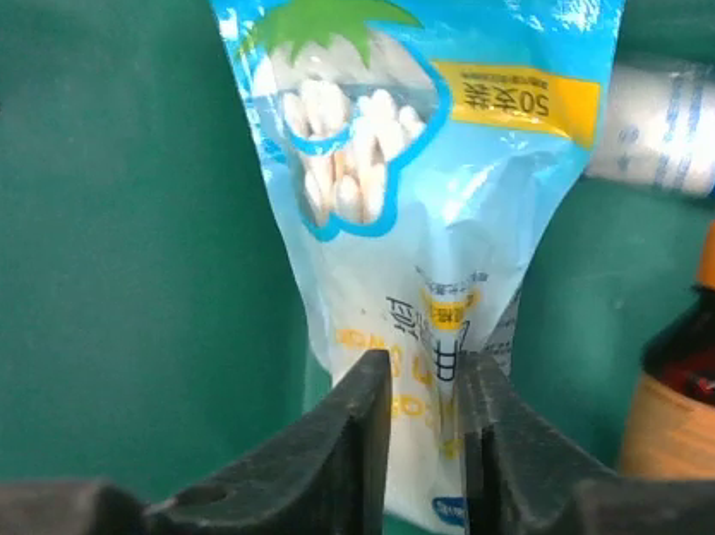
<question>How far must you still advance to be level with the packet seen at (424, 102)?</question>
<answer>Roughly 3 cm ahead of the tips.</answer>
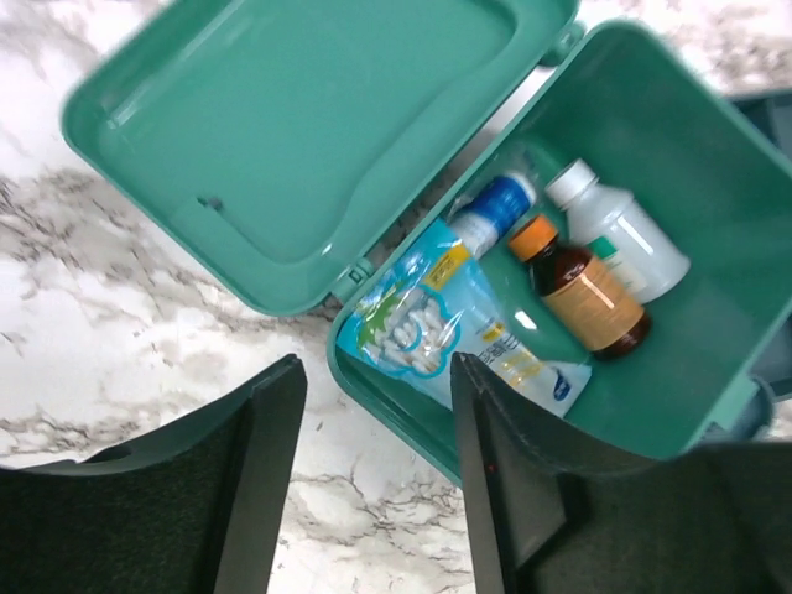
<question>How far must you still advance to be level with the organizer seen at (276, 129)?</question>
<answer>Roughly 14 cm ahead of the tips.</answer>
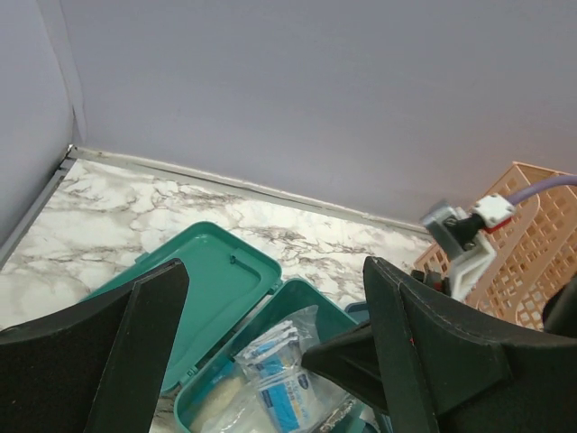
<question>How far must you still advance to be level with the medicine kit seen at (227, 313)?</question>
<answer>Roughly 10 cm ahead of the tips.</answer>
